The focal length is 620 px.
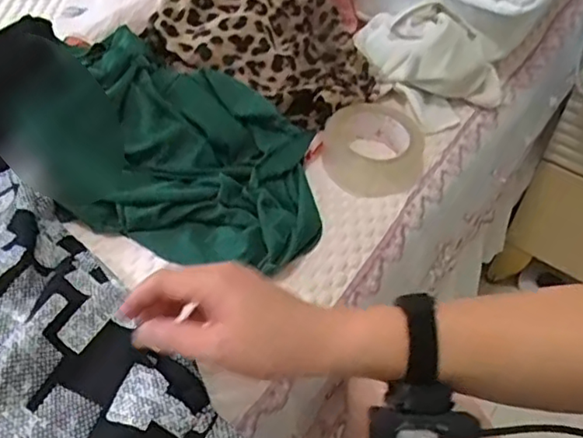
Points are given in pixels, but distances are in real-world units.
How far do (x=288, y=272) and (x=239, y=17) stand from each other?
319mm

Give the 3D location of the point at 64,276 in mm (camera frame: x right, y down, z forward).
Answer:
(-196, 50, 536)

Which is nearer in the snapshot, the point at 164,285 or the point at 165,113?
the point at 164,285

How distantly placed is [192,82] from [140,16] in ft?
0.495

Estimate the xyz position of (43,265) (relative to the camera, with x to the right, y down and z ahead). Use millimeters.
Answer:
(-224, 42, 563)

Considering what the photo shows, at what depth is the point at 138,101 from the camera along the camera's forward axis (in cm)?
65.0

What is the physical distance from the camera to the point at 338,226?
2.051ft

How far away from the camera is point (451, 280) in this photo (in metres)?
0.827

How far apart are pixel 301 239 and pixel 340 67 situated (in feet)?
0.918

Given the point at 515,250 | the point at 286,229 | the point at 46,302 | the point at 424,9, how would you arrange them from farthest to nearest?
the point at 515,250, the point at 424,9, the point at 286,229, the point at 46,302

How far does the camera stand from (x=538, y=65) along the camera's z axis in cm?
81.0

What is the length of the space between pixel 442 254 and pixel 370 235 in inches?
7.53

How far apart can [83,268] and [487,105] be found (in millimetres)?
525

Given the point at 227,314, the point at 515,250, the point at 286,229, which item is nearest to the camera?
the point at 227,314

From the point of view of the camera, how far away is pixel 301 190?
624 millimetres

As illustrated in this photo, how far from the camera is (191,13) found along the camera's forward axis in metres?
0.742

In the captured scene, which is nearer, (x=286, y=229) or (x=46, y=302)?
(x=46, y=302)

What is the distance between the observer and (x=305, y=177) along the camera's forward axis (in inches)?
25.01

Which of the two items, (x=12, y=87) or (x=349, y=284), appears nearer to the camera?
(x=349, y=284)

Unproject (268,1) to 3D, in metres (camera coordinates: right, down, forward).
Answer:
(-0.028, -0.269, 0.771)

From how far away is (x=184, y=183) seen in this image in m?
0.626

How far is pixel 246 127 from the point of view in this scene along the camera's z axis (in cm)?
66.9

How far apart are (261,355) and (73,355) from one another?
0.181 m
